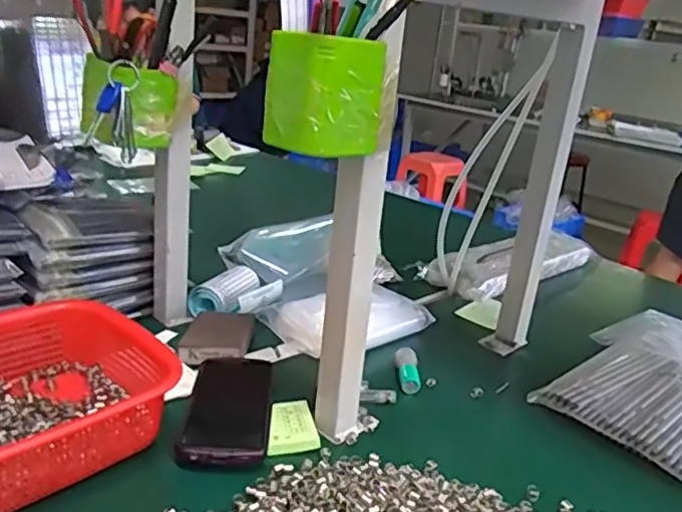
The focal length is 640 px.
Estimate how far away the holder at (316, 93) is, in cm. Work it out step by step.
Edge pixels: (323, 35), (323, 157)
Actual size across the view ≈ 9.0 cm
Size in the image = 157 - 35 = 122 px
Depth = focal length · actual size / size in the image = 640 · 9.0 / 122 = 47.2 cm
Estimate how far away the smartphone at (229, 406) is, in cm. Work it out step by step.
Edge pixels: (225, 358), (224, 466)
Actual size across the view ≈ 10.4 cm
Size in the image = √((225 - 224)² + (466 - 358)²) = 108 px
Depth = focal length · actual size / size in the image = 640 · 10.4 / 108 = 61.6 cm
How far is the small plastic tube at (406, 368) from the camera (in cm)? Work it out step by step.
Edge pixels: (403, 347), (413, 394)
Actual size across the view ≈ 5.5 cm
Size in the image = √((413 - 403)² + (394 - 347)²) = 48 px
Depth = focal length · actual size / size in the image = 640 · 5.5 / 48 = 73.3 cm
